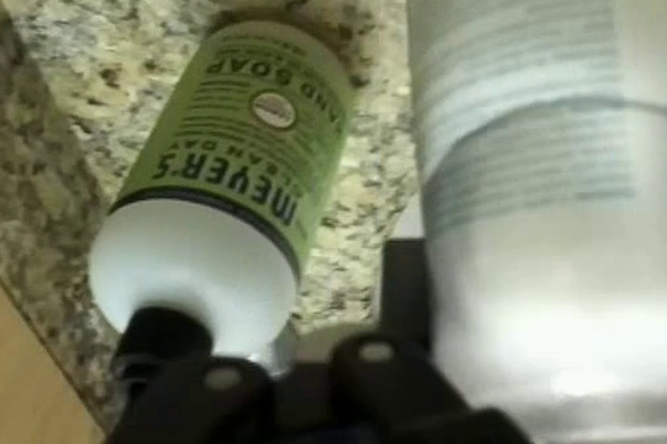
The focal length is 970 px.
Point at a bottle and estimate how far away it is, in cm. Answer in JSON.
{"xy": [202, 245], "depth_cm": 29.0}
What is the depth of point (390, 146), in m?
0.400
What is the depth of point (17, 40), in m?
0.389
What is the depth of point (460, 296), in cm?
13.3
